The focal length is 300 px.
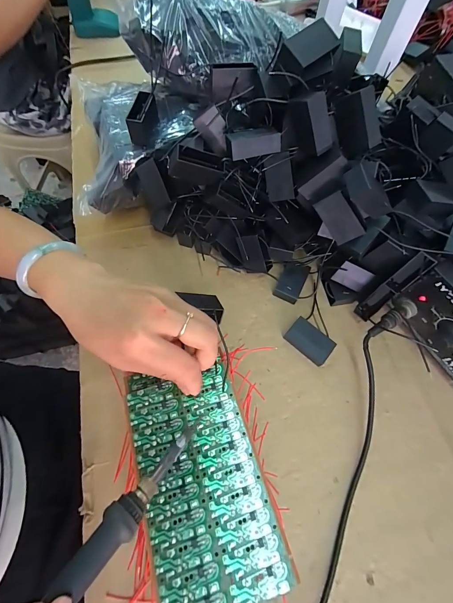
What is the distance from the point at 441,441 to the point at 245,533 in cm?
21.4

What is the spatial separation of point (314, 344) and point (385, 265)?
0.112 m

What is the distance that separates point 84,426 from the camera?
0.300 metres

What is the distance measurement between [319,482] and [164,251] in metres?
0.297

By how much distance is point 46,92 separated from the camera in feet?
2.503

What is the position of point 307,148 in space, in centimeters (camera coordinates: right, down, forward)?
(8.1, -15.4, 27.9)

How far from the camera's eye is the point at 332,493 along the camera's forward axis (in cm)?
29.1

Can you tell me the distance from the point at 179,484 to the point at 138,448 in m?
0.043

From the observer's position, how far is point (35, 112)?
0.764 meters

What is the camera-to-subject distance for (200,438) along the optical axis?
0.847 feet

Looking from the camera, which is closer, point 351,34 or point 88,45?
point 351,34

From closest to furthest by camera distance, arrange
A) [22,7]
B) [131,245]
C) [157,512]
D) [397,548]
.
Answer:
1. [157,512]
2. [397,548]
3. [131,245]
4. [22,7]

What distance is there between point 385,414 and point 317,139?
0.279 m

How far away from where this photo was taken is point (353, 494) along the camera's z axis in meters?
0.292

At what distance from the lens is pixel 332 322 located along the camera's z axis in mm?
352

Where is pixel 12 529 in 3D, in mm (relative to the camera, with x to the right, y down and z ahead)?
(-210, 221, 316)

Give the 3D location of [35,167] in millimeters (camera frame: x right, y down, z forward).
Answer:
(-889, -631, 1320)

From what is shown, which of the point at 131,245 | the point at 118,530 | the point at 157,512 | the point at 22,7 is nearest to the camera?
the point at 118,530

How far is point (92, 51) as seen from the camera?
0.528 meters

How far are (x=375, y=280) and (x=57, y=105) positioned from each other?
94.0 centimetres

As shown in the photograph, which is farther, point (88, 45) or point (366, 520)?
point (88, 45)

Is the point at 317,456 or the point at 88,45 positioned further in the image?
the point at 88,45

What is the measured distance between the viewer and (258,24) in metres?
0.314
